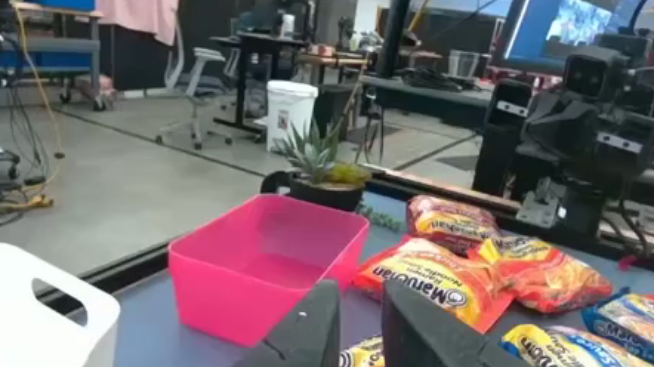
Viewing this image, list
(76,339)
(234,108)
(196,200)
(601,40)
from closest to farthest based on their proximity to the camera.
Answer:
(76,339) < (601,40) < (196,200) < (234,108)

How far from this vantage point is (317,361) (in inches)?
2.58

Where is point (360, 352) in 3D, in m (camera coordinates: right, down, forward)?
(0.023, 0.115, 0.317)

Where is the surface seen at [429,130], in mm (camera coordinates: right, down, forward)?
(1222, -616, 5787)

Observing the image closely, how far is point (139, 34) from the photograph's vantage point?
5441 millimetres

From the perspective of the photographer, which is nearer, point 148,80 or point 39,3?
point 39,3

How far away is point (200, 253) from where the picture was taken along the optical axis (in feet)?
1.39

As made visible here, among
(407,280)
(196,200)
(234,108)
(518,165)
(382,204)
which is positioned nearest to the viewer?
(407,280)

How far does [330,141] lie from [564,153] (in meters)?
0.28

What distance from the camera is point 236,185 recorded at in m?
3.46

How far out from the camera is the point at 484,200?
2.639 ft

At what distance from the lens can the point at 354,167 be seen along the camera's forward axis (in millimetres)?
642

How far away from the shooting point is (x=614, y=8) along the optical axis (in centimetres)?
124.7

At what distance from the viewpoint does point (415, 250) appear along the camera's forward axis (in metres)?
0.50

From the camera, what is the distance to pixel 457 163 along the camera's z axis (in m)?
4.67

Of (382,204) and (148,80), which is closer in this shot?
(382,204)

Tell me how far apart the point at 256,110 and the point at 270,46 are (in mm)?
791

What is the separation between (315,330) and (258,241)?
45.5 cm

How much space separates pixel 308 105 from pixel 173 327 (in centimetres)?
395.1

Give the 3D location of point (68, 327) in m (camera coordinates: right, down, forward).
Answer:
(-0.153, 0.086, 0.275)

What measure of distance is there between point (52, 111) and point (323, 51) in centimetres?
272.7

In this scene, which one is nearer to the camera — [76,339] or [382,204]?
[76,339]

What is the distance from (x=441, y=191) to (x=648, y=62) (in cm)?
34.1
